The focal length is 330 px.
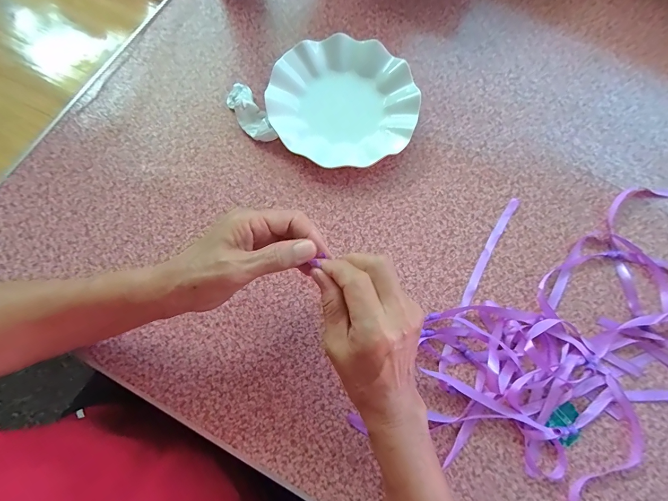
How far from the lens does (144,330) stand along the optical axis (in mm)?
344

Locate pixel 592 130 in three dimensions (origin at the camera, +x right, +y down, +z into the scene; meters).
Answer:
(0.338, -0.157, 0.427)

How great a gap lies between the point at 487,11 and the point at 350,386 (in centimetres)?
54.1

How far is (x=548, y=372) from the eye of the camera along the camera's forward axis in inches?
13.33

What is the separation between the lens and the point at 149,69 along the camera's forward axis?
43.3 cm

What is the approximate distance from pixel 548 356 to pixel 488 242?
0.442 ft

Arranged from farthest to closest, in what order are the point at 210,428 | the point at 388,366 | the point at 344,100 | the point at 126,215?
the point at 344,100 > the point at 126,215 > the point at 210,428 > the point at 388,366

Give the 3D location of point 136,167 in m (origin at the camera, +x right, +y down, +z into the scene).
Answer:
(-0.238, -0.100, 0.395)

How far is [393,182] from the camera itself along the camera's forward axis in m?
0.401

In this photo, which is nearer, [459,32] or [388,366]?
[388,366]

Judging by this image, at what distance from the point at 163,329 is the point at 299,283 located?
5.91 inches

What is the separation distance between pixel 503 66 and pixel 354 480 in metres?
0.536

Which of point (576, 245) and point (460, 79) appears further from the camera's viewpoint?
point (460, 79)

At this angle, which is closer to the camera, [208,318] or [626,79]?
[208,318]

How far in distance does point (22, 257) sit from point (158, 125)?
0.697 ft

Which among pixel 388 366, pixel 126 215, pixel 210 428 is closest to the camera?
pixel 388 366

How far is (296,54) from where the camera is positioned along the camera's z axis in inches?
16.38

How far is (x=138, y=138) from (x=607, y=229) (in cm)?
58.1

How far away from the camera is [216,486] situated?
302 mm

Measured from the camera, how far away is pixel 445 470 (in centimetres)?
31.8

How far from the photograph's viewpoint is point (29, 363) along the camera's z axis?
0.289 metres

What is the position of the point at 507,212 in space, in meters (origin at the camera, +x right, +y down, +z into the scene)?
(0.208, -0.045, 0.392)

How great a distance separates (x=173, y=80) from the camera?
429mm
